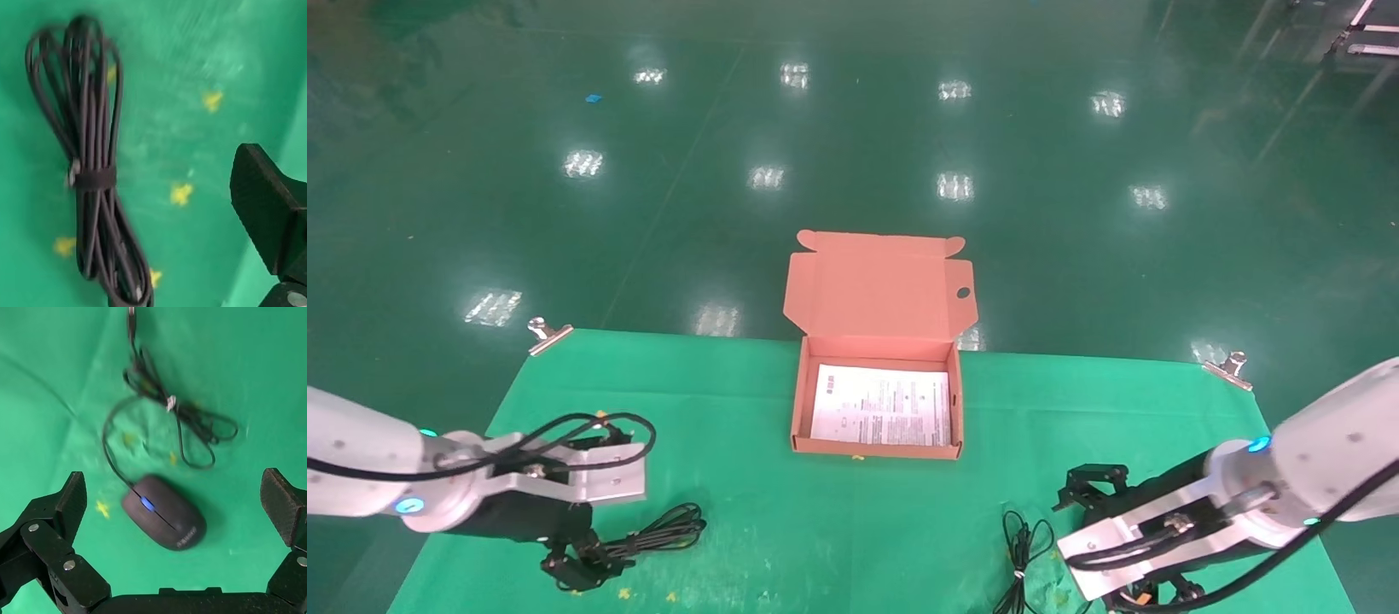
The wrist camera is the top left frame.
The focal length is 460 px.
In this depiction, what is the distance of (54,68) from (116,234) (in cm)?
10.8

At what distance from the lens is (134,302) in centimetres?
30.0

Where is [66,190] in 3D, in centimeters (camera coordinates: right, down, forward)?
(-5.5, 2.4, 28.8)

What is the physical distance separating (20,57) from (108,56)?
53 mm

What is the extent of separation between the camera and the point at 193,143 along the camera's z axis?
286 mm

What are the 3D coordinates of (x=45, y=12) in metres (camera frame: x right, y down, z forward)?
(-0.064, -0.084, 0.264)

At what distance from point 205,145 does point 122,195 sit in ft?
0.19

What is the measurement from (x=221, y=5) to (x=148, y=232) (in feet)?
0.47

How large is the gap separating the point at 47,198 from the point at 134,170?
0.06 metres

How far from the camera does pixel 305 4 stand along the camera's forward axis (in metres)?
0.27

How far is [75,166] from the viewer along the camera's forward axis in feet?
0.91

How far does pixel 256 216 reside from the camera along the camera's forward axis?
0.15 metres

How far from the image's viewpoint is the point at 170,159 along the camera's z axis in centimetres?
28.7

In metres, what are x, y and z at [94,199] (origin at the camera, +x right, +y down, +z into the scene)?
(-0.036, 0.028, 0.278)

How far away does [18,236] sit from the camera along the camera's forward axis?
292 mm

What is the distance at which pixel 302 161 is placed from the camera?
0.29m

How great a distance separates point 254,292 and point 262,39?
0.513 feet

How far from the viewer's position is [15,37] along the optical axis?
265mm
